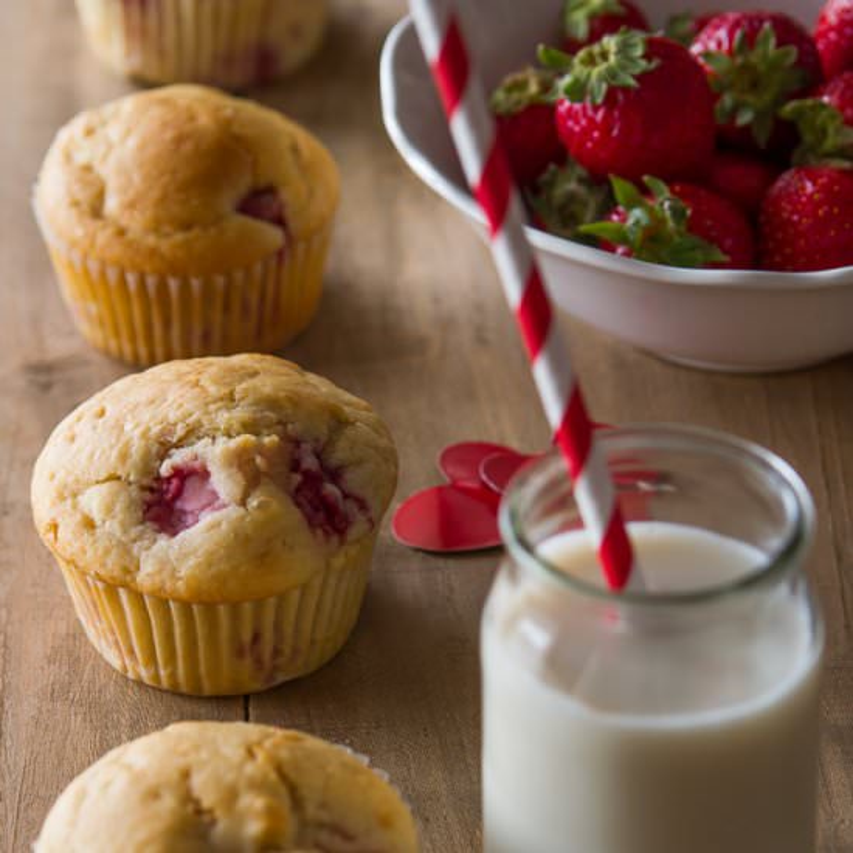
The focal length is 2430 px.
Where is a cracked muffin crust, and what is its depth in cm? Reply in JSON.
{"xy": [217, 520], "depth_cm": 46.2}
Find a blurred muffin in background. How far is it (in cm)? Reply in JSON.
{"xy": [186, 224], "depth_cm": 54.2}
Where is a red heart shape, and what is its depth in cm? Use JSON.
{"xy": [448, 518], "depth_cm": 51.7}
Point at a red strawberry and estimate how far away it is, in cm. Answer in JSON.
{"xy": [635, 107], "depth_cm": 52.7}
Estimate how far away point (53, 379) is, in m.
0.563
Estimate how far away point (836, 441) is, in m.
0.537
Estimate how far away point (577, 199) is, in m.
0.547
